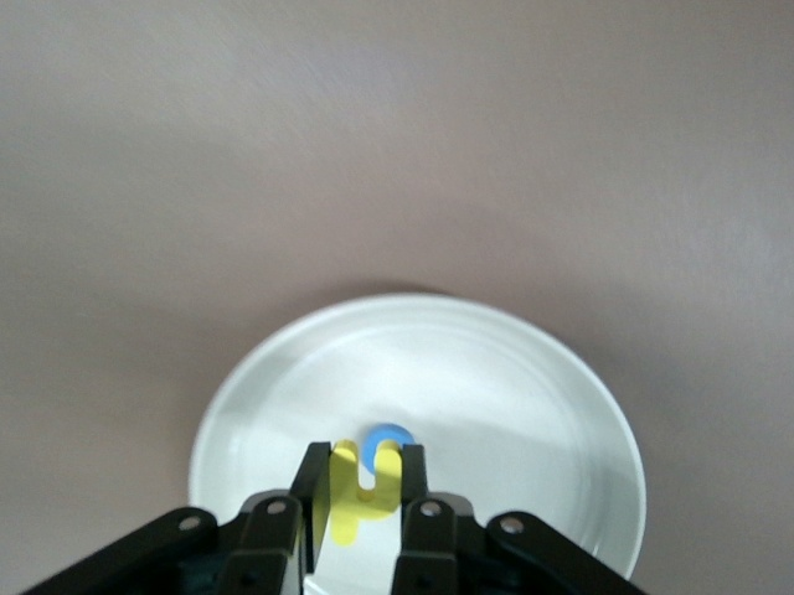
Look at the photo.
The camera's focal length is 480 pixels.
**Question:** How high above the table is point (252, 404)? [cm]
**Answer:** It's 2 cm up.

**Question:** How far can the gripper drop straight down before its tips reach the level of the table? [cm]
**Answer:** The tips are 7 cm up.

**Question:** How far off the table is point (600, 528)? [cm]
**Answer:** Its height is 2 cm.

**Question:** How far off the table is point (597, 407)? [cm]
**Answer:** Its height is 2 cm.

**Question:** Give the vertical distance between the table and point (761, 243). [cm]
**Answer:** It's 0 cm up.

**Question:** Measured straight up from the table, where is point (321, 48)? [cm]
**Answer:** Its height is 0 cm.

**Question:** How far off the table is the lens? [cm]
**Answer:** The camera is at 21 cm.

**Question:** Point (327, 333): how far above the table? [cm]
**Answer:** It's 2 cm up.

